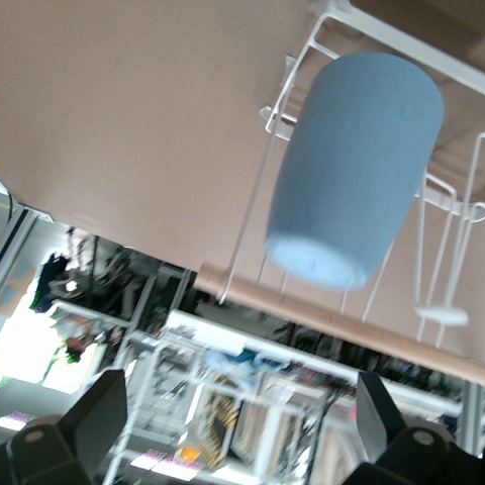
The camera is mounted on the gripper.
[request] farther from camera: the cup or the wooden rod?
[reply] the wooden rod
[request] how wide would u say the cup is
I need it in cm. A rough figure will do. Write numbers in words.
[reply] seven centimetres
[request] how far is it the cup @ (353, 172) to the wooden rod @ (363, 328)
I need it in cm. A rough figure will do. Write numbers in words.
[reply] eleven centimetres
[request] Give the true size of the cup along its longest axis. I need it in cm. A rough figure will do. Write numbers in words.
[reply] twelve centimetres
